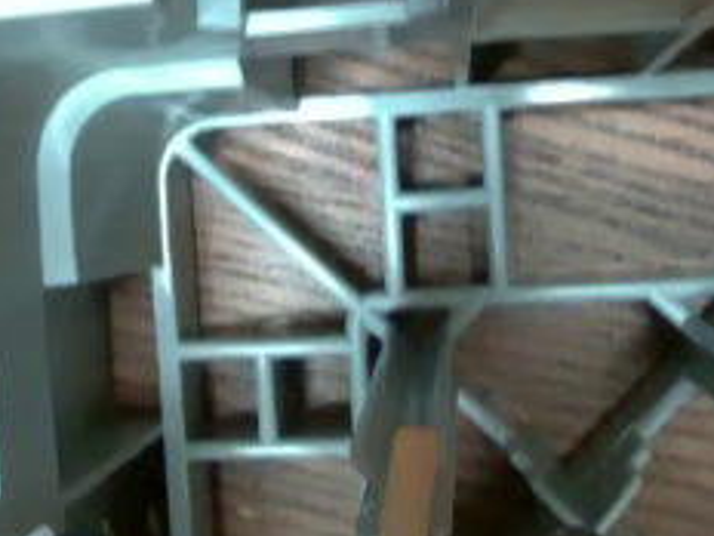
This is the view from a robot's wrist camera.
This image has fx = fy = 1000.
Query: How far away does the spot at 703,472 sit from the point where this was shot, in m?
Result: About 0.194 meters
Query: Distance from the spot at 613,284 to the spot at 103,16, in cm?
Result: About 11.5 centimeters
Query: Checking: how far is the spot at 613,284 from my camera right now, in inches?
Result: About 7.4 inches
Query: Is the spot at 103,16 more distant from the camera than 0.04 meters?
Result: Yes
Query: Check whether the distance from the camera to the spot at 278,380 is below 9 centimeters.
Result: No
